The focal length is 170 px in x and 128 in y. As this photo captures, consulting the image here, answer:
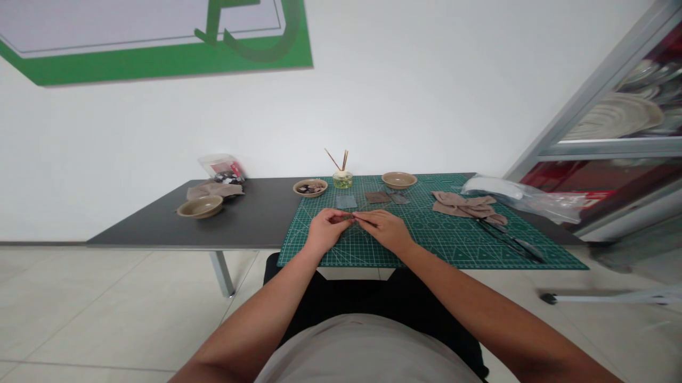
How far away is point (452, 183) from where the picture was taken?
586 mm

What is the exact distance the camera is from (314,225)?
0.348 meters

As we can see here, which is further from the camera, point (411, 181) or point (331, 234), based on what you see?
point (411, 181)

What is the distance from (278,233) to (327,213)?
28.1 cm

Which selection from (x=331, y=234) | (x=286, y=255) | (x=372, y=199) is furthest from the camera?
(x=372, y=199)

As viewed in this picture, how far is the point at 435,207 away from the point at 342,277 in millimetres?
725

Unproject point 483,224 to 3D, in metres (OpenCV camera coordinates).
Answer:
(0.353, 0.104, 0.404)

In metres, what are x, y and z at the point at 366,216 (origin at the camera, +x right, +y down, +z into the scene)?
(0.061, 0.069, 0.362)

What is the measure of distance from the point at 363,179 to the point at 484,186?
1.228 feet

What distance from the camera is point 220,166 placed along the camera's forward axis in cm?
65.4

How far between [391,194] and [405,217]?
0.416 feet

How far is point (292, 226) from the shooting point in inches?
17.33

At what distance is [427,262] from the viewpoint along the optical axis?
295 mm

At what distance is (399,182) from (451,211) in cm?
19.2

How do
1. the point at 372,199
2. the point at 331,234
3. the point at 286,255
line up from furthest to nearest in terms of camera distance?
the point at 372,199
the point at 286,255
the point at 331,234

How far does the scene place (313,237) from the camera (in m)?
0.333

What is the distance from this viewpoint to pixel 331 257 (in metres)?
0.360

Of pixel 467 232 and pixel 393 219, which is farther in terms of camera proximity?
pixel 467 232

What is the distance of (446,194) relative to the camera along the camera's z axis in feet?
1.636

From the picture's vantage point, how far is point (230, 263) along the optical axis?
108.0 cm

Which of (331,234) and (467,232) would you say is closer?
(331,234)

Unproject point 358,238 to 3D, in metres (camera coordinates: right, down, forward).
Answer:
(0.049, 0.146, 0.392)

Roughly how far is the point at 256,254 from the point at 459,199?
1252mm
